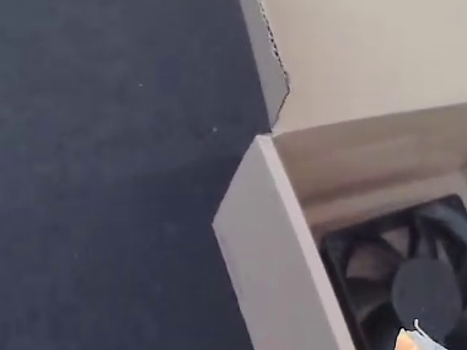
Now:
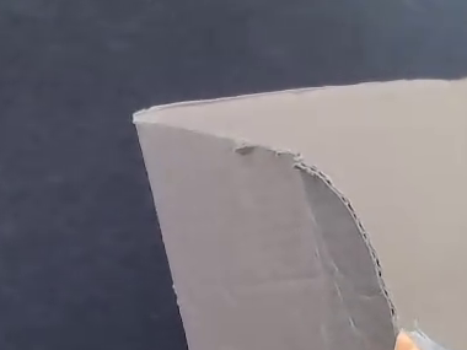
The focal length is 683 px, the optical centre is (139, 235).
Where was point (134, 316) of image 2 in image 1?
[200, 50]
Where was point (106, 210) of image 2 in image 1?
out of view
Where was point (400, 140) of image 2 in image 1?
out of view
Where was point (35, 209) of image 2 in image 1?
out of view
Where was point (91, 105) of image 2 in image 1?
out of view
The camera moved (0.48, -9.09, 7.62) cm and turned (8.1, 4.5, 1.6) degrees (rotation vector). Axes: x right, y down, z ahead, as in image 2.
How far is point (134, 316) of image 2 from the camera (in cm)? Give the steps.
Match in image 1: (200, 50)
Lens distortion: too large to triangulate
Depth ≈ 31.8 cm
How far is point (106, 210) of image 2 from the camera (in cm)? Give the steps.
Match in image 1: out of view, so can't triangulate
Depth ≈ 34.6 cm
